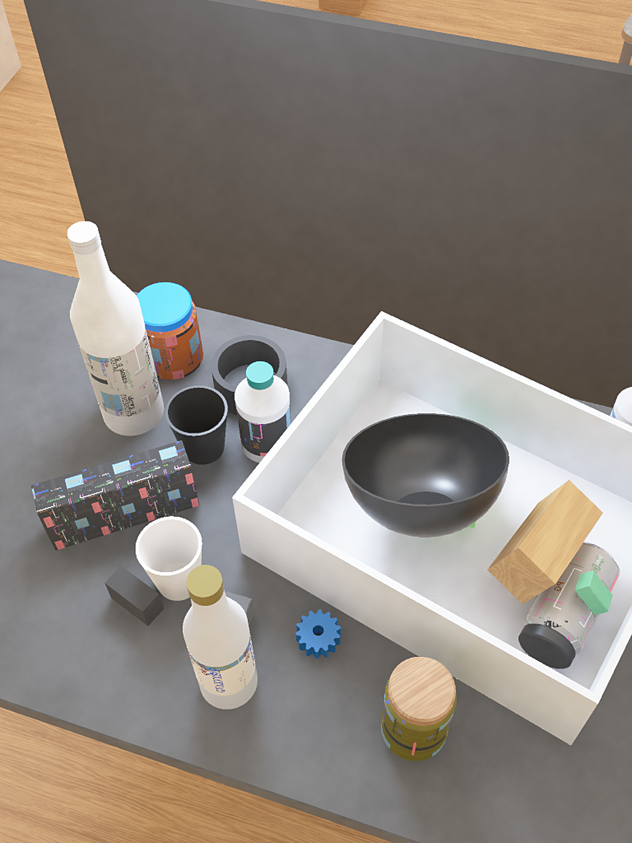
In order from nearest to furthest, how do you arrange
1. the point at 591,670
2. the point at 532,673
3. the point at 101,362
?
the point at 532,673
the point at 591,670
the point at 101,362

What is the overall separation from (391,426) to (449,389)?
0.376ft

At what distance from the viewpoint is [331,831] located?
173.1 cm

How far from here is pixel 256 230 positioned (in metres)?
1.674

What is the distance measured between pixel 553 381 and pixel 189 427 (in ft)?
2.667

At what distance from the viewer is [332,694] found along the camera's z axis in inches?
39.11

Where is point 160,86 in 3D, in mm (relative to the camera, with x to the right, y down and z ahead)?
(-239, -515, 1492)

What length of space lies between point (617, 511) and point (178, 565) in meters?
0.502

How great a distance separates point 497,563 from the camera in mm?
980

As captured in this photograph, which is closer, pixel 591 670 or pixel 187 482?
pixel 591 670

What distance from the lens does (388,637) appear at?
3.367 feet

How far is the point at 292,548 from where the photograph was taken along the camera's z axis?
99.9 centimetres

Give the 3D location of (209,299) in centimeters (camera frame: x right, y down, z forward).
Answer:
(-20.5, -23.5, 186.7)

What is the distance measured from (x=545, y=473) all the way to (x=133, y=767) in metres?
1.070

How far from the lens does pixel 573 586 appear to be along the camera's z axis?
3.242ft

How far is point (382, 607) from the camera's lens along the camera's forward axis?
979 mm

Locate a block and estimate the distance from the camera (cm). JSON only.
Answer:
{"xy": [134, 595], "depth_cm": 102.0}

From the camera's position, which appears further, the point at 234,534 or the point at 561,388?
the point at 561,388
